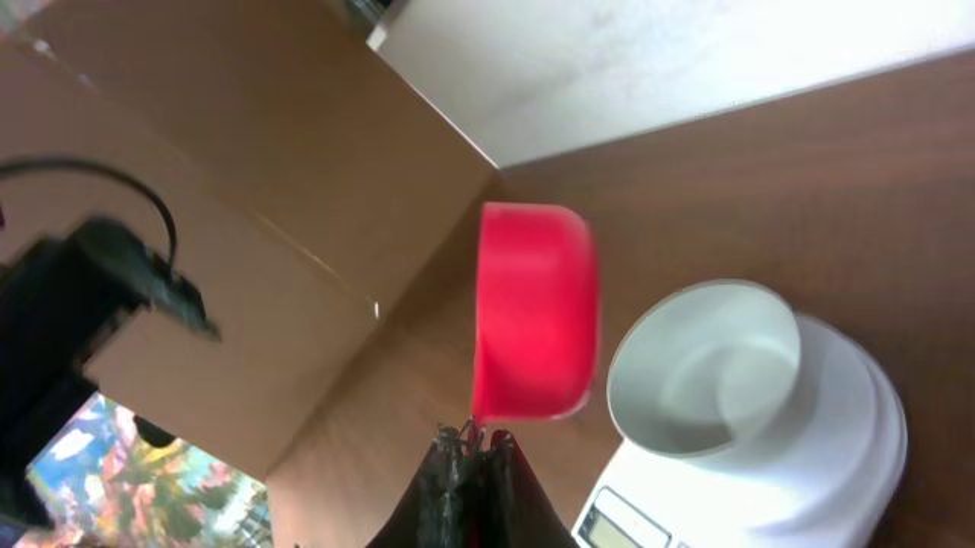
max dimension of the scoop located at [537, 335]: 2 inches
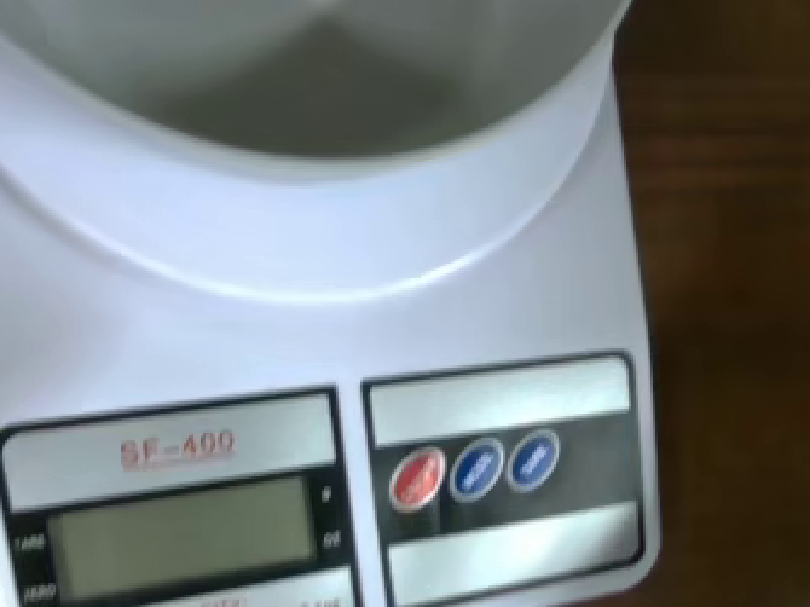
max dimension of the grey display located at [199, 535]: 2 inches
